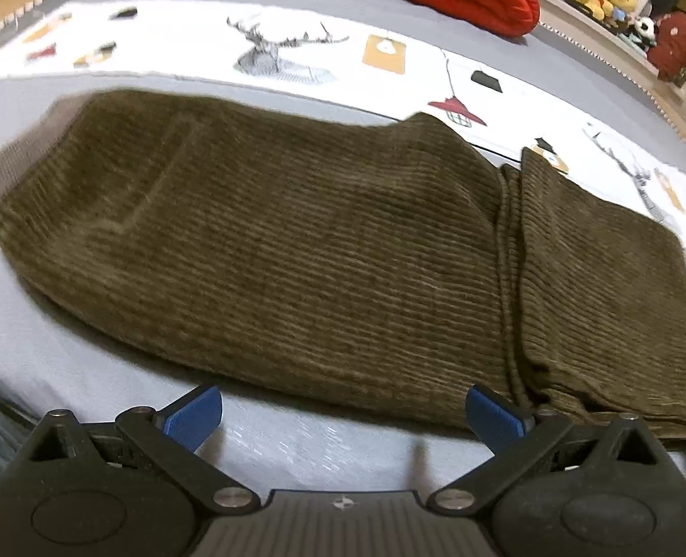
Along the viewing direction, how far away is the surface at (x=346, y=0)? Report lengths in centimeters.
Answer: 60.5 centimeters.
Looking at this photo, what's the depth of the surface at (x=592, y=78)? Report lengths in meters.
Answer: Looks like 0.797 meters.
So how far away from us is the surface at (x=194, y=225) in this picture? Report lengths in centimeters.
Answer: About 21.5 centimeters.
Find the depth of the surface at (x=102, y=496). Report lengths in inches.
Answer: Somewhere near 2.0 inches.
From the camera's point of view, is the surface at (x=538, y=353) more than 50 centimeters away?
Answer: No
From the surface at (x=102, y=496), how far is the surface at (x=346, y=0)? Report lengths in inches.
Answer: roughly 32.1 inches
